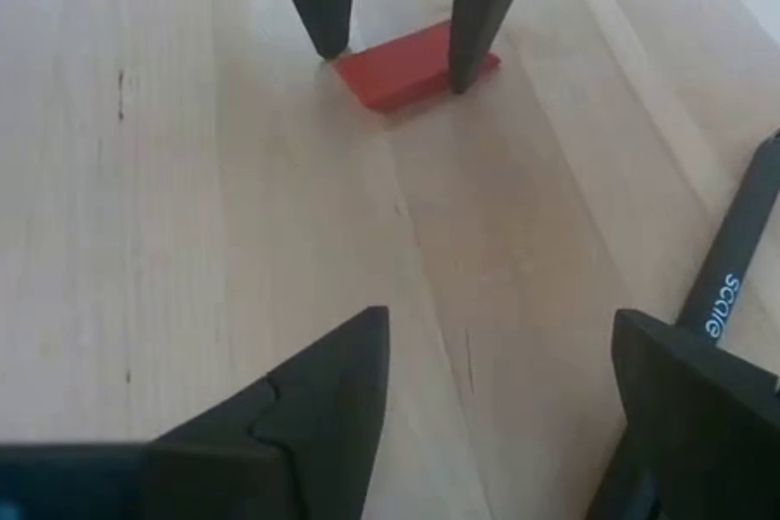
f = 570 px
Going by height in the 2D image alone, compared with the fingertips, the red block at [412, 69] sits higher.
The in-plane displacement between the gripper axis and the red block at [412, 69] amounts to 0.8 inches to the left and 1.9 inches up.
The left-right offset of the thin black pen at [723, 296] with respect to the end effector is 2.2 inches to the right.
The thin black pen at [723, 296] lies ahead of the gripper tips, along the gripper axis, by 1.0 inches.
